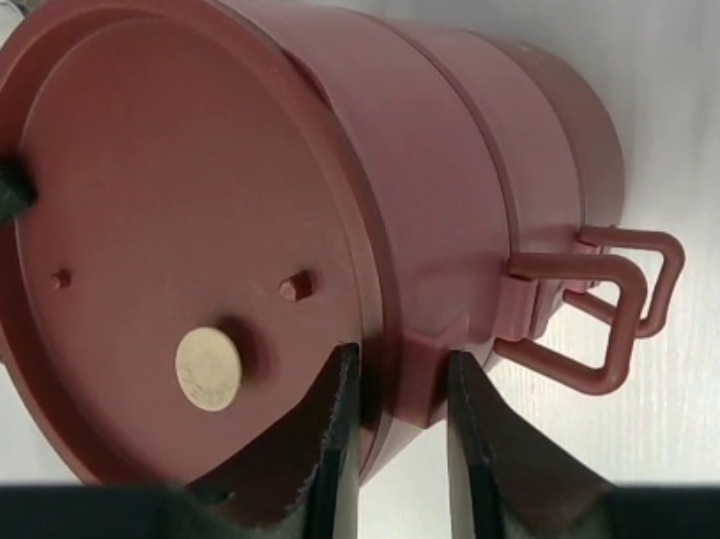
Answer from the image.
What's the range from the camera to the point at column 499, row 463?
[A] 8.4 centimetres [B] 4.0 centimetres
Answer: A
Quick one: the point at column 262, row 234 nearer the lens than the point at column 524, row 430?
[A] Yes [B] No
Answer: B
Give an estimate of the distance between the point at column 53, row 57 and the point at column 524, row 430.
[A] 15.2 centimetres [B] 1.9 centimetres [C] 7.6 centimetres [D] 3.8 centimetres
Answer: A
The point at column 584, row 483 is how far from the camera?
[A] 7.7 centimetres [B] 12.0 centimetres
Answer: A
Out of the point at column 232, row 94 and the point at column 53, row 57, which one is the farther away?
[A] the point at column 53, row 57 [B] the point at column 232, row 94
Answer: A
